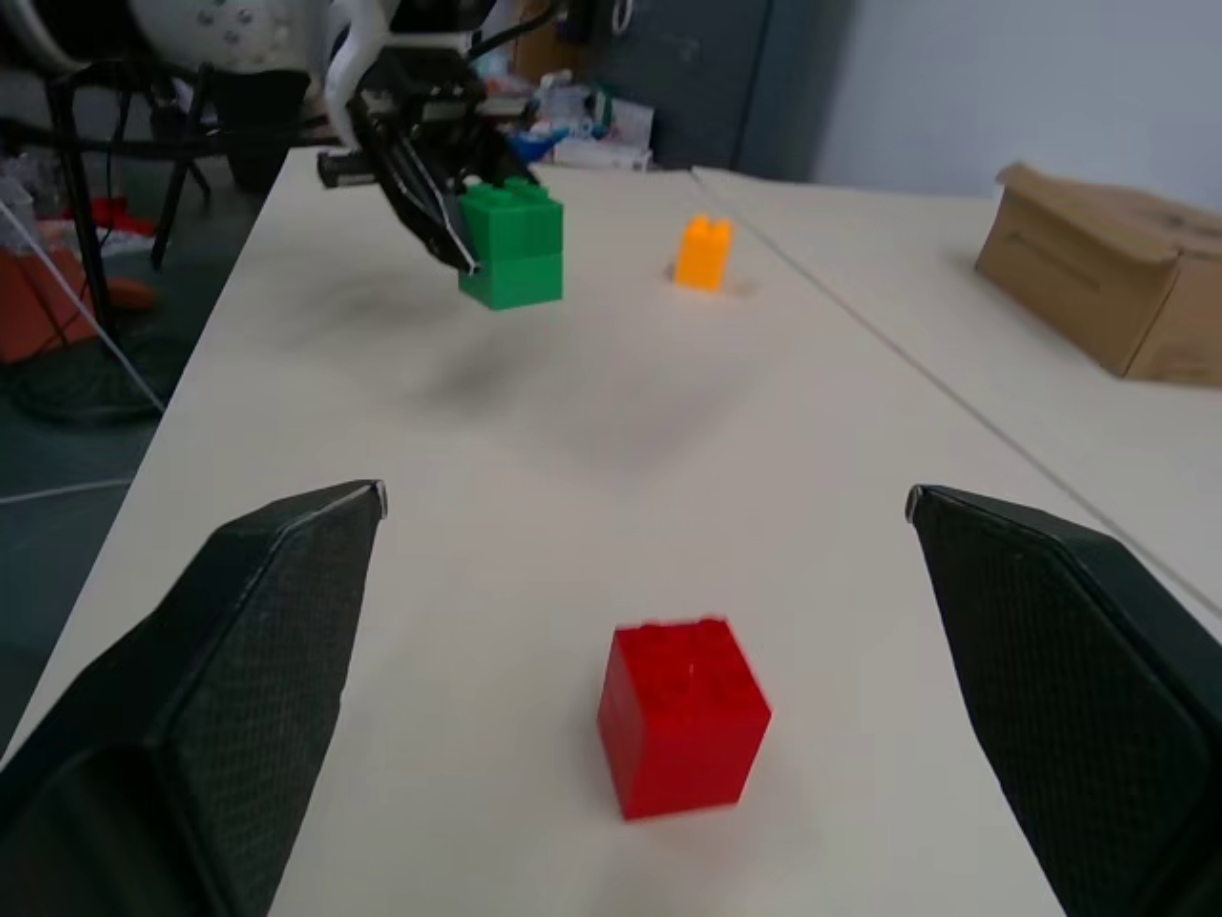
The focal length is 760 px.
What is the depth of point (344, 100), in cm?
29.0
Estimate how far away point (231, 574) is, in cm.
6.6
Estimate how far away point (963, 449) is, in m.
0.360
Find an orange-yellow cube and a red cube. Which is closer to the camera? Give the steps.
Orange-yellow cube: pixel (707, 239), depth ≈ 48.2 cm
Red cube: pixel (684, 715), depth ≈ 16.9 cm
Compare the depths: 16.9 < 48.2
Answer: red cube
